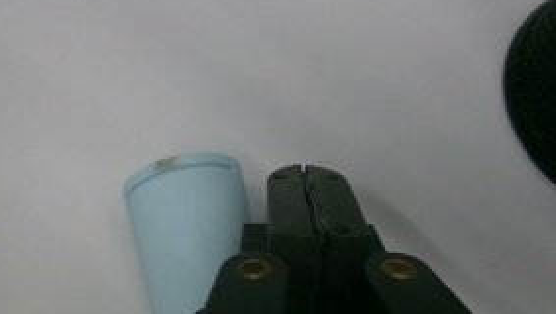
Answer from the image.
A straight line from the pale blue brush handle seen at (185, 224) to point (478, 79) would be 104 mm long.
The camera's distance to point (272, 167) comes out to 130 mm.
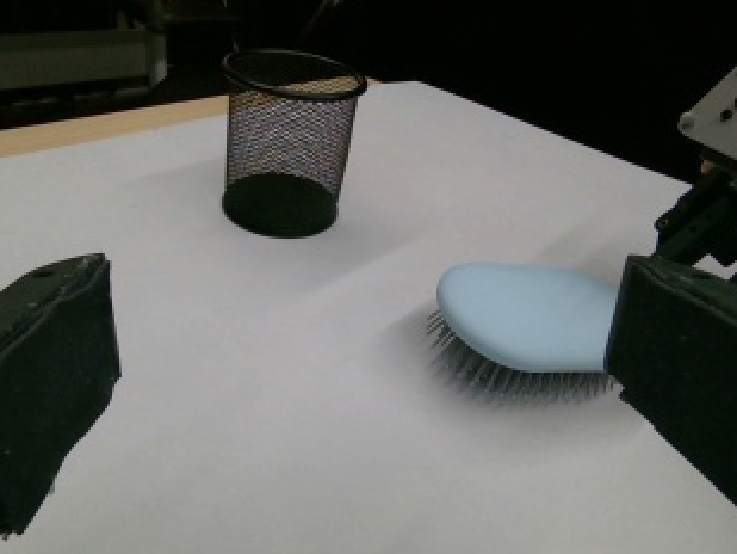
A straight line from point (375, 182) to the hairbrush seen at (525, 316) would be 215 mm long.
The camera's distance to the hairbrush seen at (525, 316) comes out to 259 mm.
